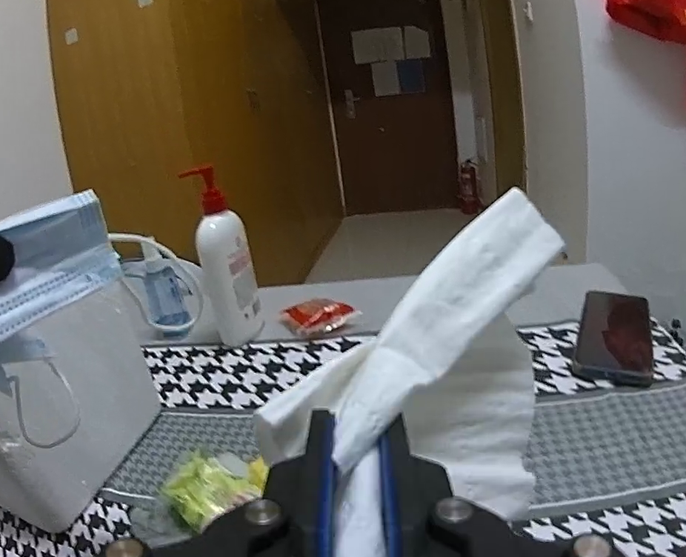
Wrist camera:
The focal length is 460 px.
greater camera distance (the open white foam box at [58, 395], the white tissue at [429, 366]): The open white foam box.
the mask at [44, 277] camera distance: 6.4 in.
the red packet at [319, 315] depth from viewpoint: 19.1 in.
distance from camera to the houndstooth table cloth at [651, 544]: 7.3 in.
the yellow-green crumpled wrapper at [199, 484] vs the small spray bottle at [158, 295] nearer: The yellow-green crumpled wrapper.
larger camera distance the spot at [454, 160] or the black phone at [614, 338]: The spot at [454, 160].
